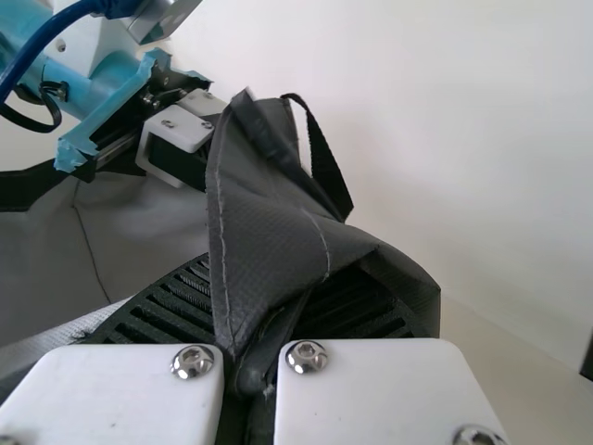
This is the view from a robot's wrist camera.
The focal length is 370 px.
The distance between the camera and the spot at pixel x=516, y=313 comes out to 40.0 cm.
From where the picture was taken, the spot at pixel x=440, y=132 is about 34.3 cm away.
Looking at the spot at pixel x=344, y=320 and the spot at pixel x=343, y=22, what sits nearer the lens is the spot at pixel x=344, y=320.
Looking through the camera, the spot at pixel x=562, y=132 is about 25.8 cm away.
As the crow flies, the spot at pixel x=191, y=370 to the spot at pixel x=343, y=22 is 37.8 cm.
